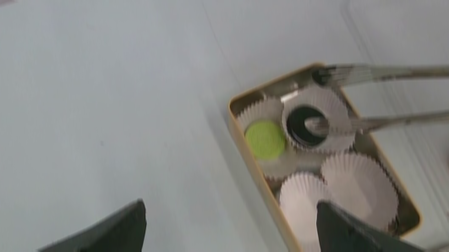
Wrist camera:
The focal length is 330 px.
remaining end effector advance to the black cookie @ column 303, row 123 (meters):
0.18
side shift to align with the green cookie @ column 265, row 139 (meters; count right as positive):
+0.04
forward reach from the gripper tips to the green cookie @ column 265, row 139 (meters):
0.17
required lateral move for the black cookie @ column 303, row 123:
right
